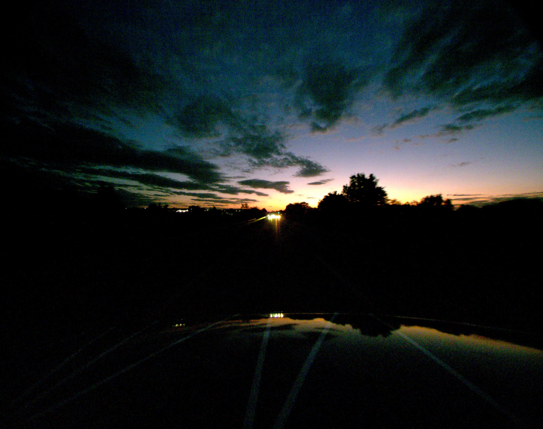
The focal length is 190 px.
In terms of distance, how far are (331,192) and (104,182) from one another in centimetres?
6541

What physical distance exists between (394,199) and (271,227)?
78.2ft

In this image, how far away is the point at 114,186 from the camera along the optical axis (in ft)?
151

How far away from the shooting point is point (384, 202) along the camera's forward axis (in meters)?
38.7

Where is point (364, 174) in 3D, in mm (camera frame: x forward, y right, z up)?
(44674, 21613, 9916)

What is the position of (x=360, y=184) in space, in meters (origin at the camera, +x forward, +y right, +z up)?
(45.56, 20.88, 7.67)

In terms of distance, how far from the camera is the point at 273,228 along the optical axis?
22.2 m

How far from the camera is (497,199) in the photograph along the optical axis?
36.1 m

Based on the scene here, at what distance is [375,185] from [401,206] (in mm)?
8927

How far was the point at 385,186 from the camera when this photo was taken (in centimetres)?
4309

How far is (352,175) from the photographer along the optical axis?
45237 mm

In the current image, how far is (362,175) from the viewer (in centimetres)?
4389

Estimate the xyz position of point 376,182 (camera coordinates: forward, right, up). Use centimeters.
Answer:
(4015, 2192, 710)

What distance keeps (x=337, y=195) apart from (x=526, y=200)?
39.3m

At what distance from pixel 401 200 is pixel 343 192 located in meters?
19.6

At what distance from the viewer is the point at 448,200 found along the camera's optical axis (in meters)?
76.6

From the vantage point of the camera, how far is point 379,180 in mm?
41352
